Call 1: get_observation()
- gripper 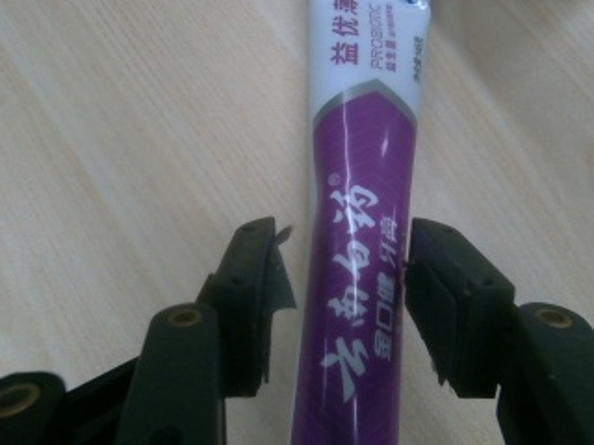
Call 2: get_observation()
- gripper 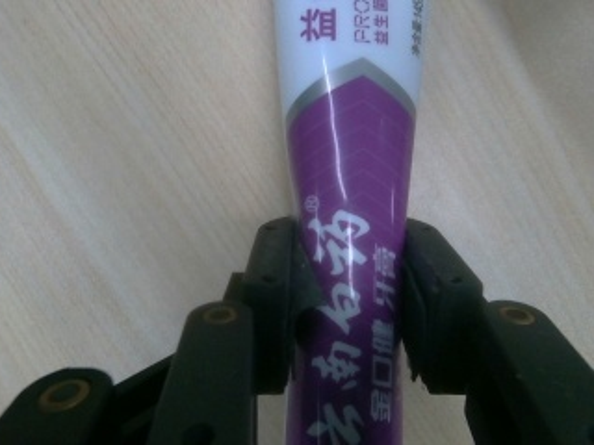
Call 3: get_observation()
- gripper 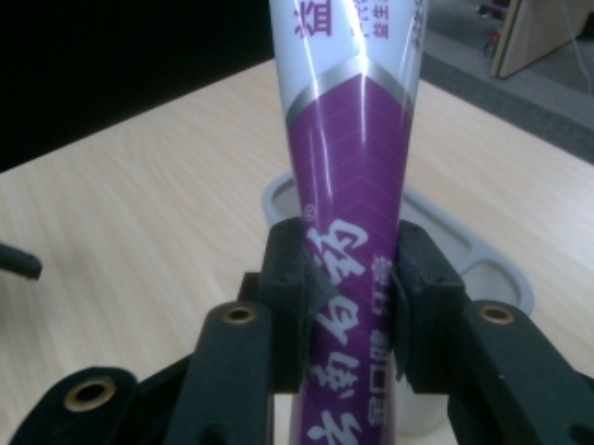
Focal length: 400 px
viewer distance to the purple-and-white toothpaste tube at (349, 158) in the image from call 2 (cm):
8.0
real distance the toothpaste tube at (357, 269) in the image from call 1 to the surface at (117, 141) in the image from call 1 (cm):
9.9
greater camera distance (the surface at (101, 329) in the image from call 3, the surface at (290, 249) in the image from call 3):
surface at (101, 329) in the image from call 3
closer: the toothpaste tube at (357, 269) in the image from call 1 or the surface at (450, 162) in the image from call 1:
toothpaste tube at (357, 269) in the image from call 1
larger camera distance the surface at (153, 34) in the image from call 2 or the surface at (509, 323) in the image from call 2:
surface at (153, 34) in the image from call 2
